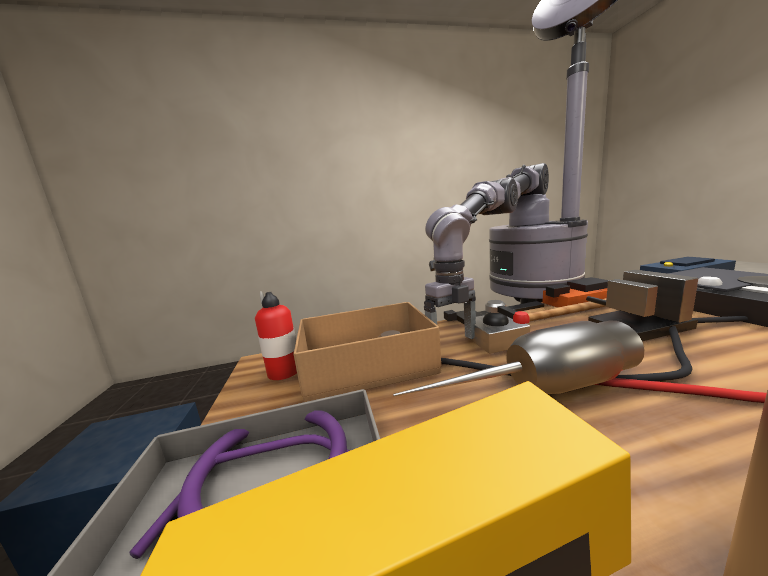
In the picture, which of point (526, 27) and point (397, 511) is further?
point (526, 27)

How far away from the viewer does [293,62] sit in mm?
2113

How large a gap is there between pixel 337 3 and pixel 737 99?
2899 mm

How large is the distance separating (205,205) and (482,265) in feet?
8.29

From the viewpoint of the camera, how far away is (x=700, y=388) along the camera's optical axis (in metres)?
0.44

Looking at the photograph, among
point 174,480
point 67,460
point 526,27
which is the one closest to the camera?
point 174,480

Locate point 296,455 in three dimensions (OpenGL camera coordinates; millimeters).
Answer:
(-124, -237, -393)

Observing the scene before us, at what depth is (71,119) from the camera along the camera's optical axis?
188.9 centimetres

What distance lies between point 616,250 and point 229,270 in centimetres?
376.9

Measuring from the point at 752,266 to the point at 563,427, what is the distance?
7.799ft

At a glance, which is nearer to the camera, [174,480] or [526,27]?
[174,480]

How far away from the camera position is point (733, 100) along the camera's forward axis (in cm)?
197.2

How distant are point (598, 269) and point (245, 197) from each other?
3.67 m

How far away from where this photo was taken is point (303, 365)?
51.0 centimetres

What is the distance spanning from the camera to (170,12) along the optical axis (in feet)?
6.21

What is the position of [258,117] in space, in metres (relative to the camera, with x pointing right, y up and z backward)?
(-0.964, 1.310, -2.133)

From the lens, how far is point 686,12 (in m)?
2.14

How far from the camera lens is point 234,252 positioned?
7.499ft

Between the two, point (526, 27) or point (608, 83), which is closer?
point (526, 27)

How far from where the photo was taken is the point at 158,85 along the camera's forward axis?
77.07 inches

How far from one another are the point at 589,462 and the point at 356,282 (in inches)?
96.39

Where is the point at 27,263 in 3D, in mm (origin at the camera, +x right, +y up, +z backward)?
(-2251, 155, -1752)

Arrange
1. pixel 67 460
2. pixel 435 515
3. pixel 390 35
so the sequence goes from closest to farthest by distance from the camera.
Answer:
pixel 435 515
pixel 67 460
pixel 390 35
